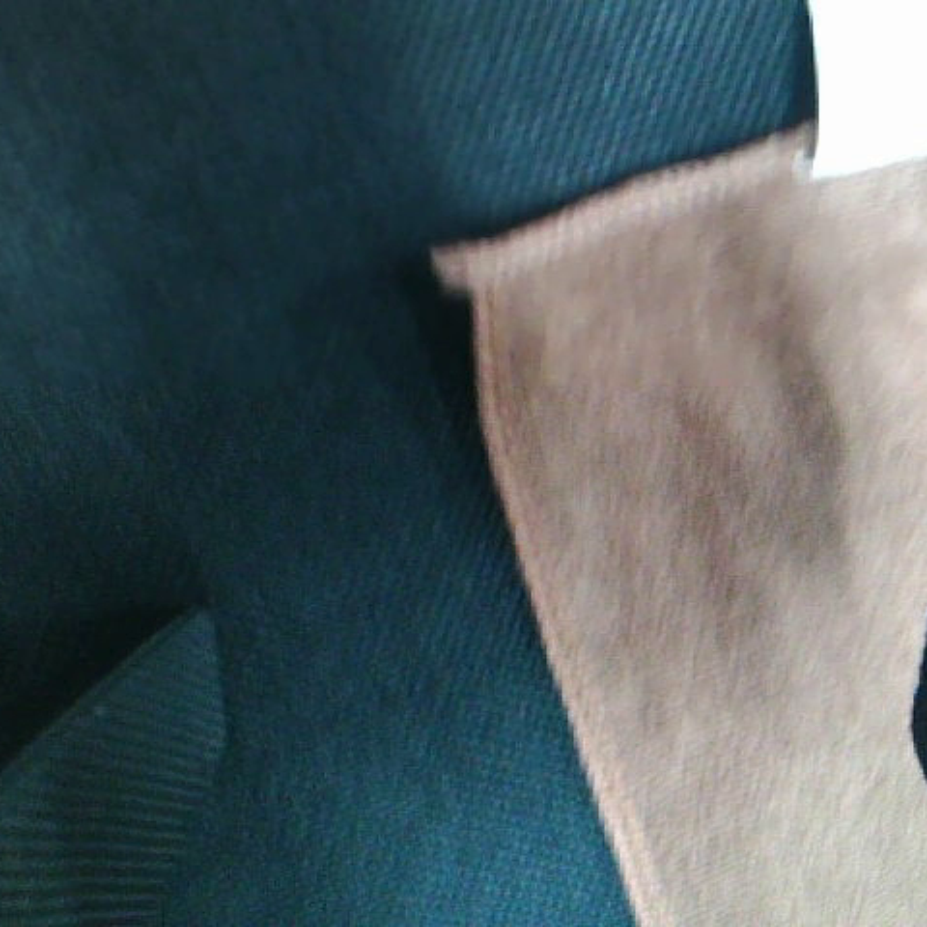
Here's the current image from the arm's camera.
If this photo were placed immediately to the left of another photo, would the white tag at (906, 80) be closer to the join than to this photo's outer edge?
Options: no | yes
yes
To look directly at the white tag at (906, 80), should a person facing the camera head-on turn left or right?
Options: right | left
left
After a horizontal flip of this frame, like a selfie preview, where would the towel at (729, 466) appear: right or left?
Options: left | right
left
